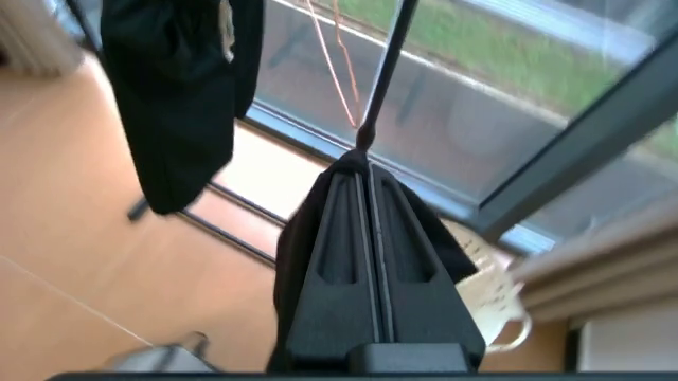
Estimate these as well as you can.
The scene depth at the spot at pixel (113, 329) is 105.3 centimeters.
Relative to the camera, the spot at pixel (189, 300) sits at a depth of 110.4 centimeters.
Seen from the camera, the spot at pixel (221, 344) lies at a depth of 106.1 centimeters.
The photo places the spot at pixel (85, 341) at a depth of 103.3 centimeters.
